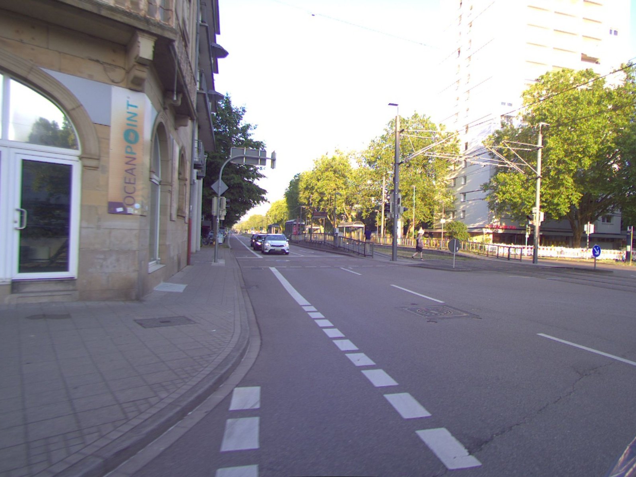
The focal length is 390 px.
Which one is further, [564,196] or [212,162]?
[564,196]

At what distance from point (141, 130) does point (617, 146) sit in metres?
43.3

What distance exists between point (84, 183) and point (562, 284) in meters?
12.8

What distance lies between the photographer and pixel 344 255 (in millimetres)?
26061

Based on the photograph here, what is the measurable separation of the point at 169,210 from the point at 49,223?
4.16 metres

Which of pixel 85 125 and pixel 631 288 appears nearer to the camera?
pixel 85 125

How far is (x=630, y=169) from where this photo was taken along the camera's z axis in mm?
43633

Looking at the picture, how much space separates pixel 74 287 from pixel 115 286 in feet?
2.03

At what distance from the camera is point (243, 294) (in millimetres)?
10344

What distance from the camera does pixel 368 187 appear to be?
2737 inches

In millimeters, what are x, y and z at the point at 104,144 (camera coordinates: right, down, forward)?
(-3777, -1617, 7174)

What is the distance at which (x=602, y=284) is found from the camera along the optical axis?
1203cm

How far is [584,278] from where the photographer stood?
44.8ft

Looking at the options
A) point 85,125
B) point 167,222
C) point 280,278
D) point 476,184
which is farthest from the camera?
point 476,184

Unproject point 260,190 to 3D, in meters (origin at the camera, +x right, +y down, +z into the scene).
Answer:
(-5.65, -4.57, 39.48)

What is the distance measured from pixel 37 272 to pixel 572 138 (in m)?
48.0

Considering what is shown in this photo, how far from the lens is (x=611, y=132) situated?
37.0 metres

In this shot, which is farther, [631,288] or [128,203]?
[631,288]

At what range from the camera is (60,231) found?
709 centimetres

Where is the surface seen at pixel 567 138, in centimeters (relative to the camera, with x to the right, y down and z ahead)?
(2497, -958, 3825)

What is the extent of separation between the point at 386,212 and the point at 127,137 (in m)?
16.7

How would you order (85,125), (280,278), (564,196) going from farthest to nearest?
(564,196) → (280,278) → (85,125)

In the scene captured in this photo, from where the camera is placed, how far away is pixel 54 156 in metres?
6.95
